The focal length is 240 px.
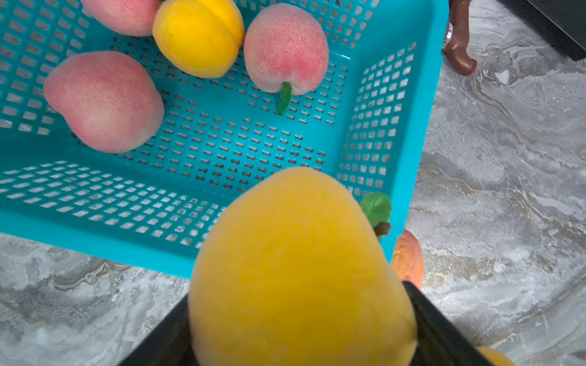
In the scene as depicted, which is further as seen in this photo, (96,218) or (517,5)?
(517,5)

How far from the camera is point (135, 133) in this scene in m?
0.213

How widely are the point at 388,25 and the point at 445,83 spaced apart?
0.125 metres

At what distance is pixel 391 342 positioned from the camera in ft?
0.228

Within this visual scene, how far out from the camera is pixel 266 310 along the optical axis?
0.069 m

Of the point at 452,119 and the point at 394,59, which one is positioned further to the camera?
the point at 452,119

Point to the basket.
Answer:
[429, 70]

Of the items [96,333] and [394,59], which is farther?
[96,333]

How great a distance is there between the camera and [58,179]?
0.688 ft

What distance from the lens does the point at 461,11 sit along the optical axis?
0.262 metres

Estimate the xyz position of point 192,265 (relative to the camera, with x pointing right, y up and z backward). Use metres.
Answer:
(-0.067, -0.051, -0.169)

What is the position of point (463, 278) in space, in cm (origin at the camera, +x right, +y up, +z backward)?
(21.3, -11.0, -29.7)

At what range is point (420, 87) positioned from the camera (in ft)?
0.580

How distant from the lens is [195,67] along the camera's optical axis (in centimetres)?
21.3

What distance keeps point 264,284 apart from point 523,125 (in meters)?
0.398

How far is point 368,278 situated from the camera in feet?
0.234

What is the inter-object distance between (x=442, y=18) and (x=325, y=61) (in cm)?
9.9

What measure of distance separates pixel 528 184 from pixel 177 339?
1.348 feet
